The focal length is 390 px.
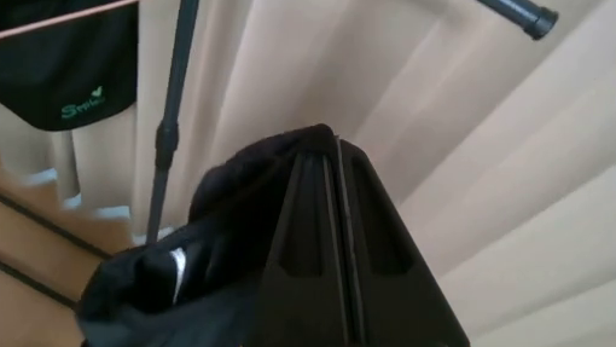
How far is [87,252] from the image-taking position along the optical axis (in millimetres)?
1239

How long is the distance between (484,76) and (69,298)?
4.010 feet

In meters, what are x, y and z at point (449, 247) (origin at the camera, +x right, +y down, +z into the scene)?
(0.297, 0.154, 0.826)

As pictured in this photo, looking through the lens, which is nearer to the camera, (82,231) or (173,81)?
(173,81)

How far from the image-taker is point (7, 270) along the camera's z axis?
112.2 cm

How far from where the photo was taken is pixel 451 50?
0.567 m

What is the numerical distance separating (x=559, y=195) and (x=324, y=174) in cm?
67.5

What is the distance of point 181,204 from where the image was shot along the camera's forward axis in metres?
1.182

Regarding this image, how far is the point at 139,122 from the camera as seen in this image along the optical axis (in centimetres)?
88.3

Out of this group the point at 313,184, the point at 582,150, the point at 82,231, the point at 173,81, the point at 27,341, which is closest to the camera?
the point at 313,184

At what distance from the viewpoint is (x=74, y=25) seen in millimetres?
658

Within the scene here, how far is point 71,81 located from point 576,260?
98.2 centimetres

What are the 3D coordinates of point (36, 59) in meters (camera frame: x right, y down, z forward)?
(-0.459, -0.192, 0.652)

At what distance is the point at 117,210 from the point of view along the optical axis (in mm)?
1338

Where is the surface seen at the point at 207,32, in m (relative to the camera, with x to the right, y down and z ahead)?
(-0.191, -0.268, 0.741)

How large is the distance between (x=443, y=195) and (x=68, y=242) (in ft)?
3.757

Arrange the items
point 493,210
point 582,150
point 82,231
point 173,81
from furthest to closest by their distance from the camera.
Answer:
point 82,231 → point 493,210 → point 582,150 → point 173,81

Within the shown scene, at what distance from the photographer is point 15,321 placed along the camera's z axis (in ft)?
3.497

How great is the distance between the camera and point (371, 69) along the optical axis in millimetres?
626

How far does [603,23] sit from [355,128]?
1.194 ft

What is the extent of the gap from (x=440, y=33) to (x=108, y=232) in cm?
120.7

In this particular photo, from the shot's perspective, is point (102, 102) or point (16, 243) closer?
point (102, 102)
